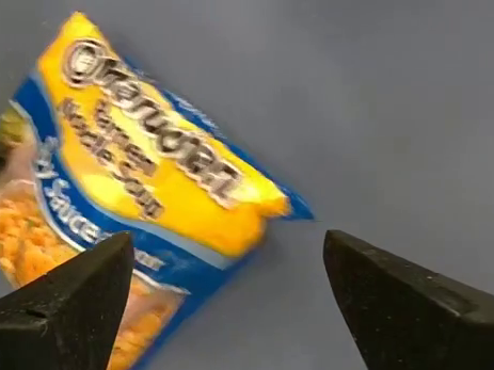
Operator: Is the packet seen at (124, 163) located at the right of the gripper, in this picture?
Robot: No
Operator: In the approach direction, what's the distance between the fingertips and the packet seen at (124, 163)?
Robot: 3.6 centimetres
